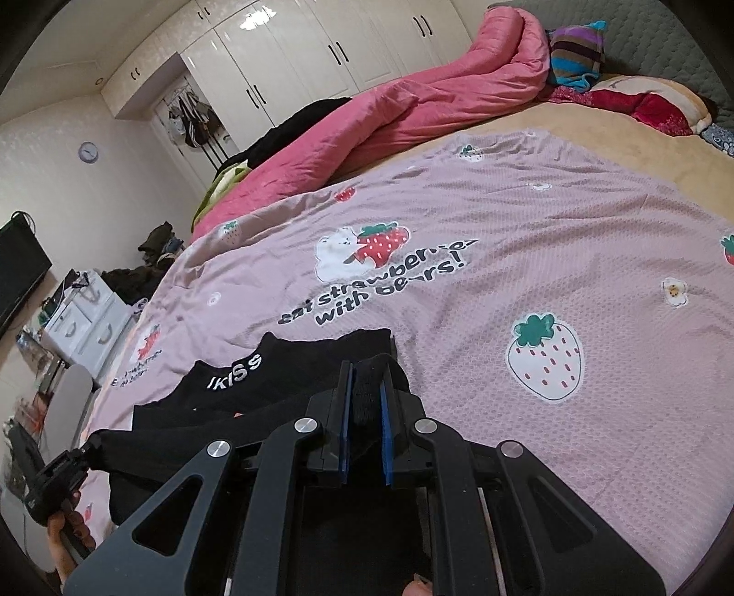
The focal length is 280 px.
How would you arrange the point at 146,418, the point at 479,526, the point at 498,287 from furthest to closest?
the point at 146,418
the point at 498,287
the point at 479,526

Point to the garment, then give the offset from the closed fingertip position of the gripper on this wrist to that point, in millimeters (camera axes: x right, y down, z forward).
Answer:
(257, 380), offset (-117, 49, 149)

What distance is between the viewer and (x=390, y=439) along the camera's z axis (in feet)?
0.24

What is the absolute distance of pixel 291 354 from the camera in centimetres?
28.3

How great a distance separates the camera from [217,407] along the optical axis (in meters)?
0.27

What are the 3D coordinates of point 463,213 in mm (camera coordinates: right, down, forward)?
(129, -114, 342)

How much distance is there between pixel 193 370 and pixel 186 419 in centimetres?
8.4

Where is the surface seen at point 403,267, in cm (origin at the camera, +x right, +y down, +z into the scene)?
(4.4, -3.7, 31.6)

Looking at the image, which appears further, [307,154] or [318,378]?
[307,154]

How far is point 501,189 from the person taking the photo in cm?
34.5

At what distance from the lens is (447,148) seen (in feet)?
1.76

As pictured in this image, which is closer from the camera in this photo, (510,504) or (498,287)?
(510,504)

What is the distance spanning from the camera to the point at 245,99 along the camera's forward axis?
1.84 m

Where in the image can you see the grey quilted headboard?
[656,41]

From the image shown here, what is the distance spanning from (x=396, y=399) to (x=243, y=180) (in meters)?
0.99

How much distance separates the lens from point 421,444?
0.237 feet

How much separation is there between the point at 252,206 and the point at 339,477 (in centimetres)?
74.9

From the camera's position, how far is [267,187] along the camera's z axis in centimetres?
69.0

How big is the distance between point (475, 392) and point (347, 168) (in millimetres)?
725
